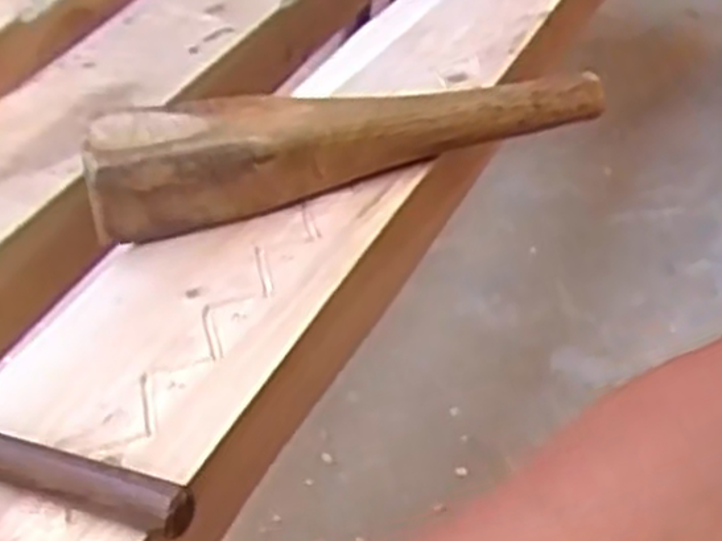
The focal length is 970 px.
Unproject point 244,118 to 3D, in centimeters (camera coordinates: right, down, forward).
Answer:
(-5.7, -7.5, 47.7)

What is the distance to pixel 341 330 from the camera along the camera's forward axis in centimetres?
45.4

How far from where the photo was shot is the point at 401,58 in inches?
25.19

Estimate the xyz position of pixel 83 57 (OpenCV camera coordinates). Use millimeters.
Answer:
(-186, -143, 658)

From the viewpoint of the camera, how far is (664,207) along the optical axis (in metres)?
1.66

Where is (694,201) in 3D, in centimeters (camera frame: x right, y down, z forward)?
(59.5, -12.4, 169.9)

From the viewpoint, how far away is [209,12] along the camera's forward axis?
0.71 meters

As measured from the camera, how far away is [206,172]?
44.9cm

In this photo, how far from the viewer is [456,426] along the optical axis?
1.27 m

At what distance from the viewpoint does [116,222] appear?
1.492 feet

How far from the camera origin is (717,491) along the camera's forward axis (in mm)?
226

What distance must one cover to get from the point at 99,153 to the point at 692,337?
1057mm

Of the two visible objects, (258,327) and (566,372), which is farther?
(566,372)

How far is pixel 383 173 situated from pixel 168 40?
0.25m

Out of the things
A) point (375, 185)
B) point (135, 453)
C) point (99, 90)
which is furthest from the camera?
point (99, 90)

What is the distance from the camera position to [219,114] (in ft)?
1.57

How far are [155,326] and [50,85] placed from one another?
266mm

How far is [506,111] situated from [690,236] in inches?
44.80

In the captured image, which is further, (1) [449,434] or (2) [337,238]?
(1) [449,434]

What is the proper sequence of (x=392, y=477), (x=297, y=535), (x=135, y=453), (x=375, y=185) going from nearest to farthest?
(x=135, y=453) → (x=375, y=185) → (x=297, y=535) → (x=392, y=477)

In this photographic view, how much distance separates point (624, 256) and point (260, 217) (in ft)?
3.55

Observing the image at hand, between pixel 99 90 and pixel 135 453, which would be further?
pixel 99 90

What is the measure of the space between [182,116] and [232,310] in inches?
4.32
